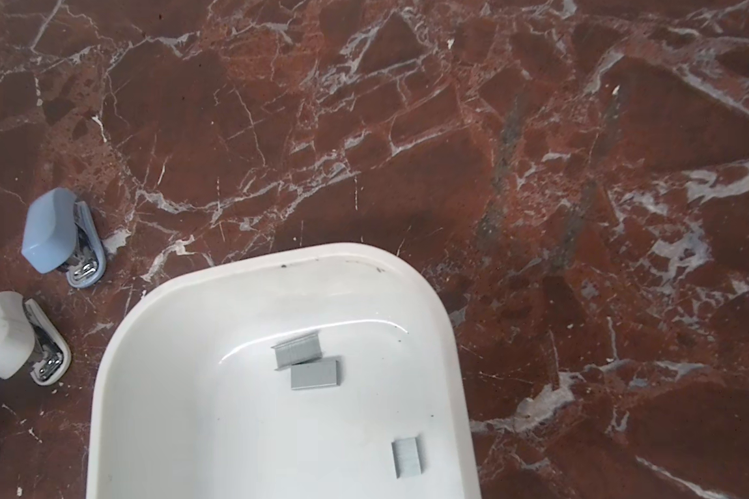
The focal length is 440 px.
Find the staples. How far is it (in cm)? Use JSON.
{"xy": [315, 372], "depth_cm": 24.3}
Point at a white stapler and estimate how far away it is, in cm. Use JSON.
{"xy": [6, 333], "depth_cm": 25.6}
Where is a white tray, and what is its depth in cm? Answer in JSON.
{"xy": [250, 460], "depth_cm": 24.4}
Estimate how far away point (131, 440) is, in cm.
20.7
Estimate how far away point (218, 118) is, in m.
0.30
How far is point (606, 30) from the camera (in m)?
0.26
